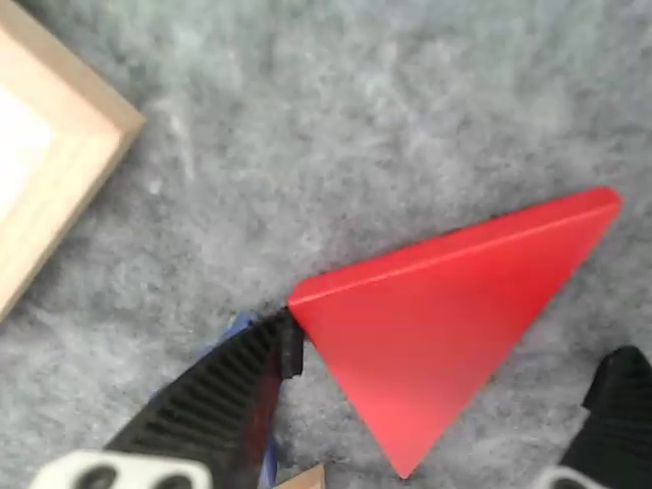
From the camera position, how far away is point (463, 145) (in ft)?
0.312

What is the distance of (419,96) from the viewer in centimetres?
9.2

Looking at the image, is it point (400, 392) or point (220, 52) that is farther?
point (400, 392)

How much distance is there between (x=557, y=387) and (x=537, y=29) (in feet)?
0.302

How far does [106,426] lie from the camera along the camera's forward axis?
0.152 m

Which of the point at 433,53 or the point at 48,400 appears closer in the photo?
the point at 433,53

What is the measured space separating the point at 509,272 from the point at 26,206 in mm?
101

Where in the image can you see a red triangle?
[448,307]

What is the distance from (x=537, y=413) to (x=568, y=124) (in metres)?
0.083

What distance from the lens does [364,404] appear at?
12.6 centimetres

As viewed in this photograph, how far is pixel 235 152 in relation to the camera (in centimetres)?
10.1

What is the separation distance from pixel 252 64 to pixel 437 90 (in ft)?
0.121

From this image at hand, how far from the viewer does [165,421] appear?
0.084 m

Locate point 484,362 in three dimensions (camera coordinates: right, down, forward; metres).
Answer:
(0.039, 0.029, 0.112)

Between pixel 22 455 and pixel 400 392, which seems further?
pixel 22 455

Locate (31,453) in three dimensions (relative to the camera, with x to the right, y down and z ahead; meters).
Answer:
(-0.105, 0.077, 0.167)

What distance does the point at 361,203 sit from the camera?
104 mm

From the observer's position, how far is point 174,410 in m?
0.087
